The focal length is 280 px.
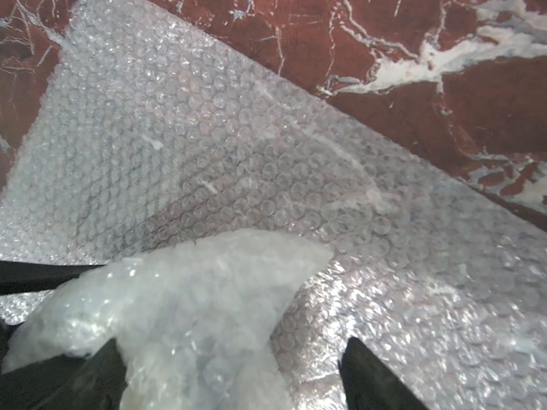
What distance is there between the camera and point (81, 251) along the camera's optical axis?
0.203 metres

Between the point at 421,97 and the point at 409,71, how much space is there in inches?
0.58

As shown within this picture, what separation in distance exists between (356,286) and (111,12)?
0.812 ft

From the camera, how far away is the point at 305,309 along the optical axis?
0.573 feet

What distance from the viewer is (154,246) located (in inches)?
7.50

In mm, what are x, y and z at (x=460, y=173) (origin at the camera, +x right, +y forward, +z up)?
(94, 160, 15)

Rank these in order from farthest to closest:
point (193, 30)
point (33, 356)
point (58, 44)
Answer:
point (58, 44) → point (193, 30) → point (33, 356)

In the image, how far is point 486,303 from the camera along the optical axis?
160 millimetres

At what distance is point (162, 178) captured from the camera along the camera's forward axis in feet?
0.624

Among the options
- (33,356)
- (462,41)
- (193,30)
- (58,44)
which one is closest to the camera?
(33,356)

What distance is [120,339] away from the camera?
3.43 inches

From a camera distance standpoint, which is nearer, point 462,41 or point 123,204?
point 462,41

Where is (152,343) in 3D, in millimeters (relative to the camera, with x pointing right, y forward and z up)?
(-39, 86, -41)

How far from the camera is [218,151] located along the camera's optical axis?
0.600ft

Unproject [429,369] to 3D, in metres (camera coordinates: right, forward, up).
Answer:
(0.080, 0.165, -0.081)

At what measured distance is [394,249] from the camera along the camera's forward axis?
167 mm

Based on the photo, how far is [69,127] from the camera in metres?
0.202

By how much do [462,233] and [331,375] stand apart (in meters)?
0.102

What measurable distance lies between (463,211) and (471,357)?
2.72 inches

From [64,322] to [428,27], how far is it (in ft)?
0.701

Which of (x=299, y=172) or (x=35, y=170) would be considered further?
(x=35, y=170)

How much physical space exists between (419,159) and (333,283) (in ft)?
0.260

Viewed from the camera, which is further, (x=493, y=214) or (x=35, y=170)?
(x=35, y=170)
